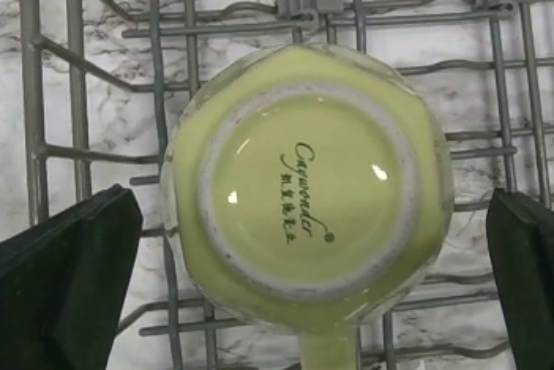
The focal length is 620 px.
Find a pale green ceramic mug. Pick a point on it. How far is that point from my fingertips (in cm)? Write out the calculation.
Where the fingertips would meet: at (311, 206), depth ≈ 14.9 cm
Pale green ceramic mug: at (308, 182), depth ≈ 13.6 cm
Forward = object depth − fingertip depth = 13.6 − 14.9 = -1.3 cm
Right of the fingertips ≈ 0.0 cm
Down from the fingertips ≈ -0.7 cm
Distance = √(forward² + right² + down²) = √((-1.3)² + 0.0² + (-0.7)²) = 1.5 cm
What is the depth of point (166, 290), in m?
0.25
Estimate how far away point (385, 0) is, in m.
0.27
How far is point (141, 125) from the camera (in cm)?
25.7
